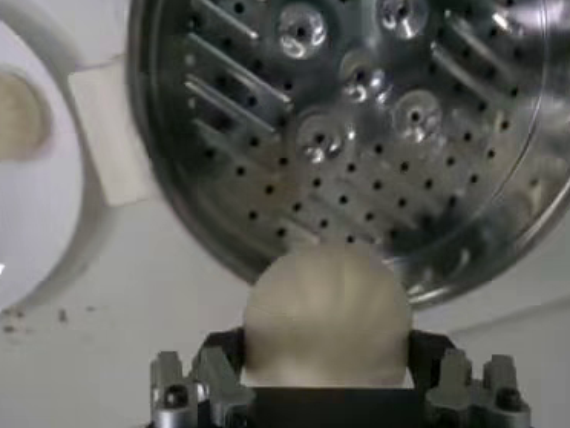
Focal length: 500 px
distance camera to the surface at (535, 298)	59.2 centimetres
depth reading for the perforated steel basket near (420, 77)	36.0 centimetres
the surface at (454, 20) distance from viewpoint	35.2 centimetres
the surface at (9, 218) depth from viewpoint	49.2 centimetres
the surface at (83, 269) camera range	51.8 centimetres
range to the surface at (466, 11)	35.3 centimetres
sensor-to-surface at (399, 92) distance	36.1 centimetres
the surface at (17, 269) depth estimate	50.0 centimetres
